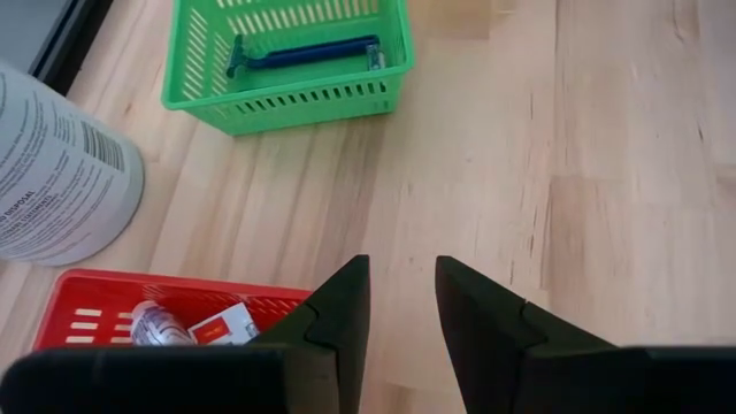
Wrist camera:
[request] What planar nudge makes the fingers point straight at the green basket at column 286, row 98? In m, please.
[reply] Left: 0.061 metres, up: 0.043 metres.
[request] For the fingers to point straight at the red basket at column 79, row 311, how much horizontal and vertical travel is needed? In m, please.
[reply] Left: 0.165 metres, down: 0.061 metres.
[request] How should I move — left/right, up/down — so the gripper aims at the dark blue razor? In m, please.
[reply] Left: 0.055 metres, up: 0.072 metres.
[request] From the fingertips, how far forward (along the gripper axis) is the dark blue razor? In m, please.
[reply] ~0.202 metres.
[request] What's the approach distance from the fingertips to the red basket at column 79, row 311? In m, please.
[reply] ~0.068 metres.
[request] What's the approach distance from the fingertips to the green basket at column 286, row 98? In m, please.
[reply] ~0.136 metres.
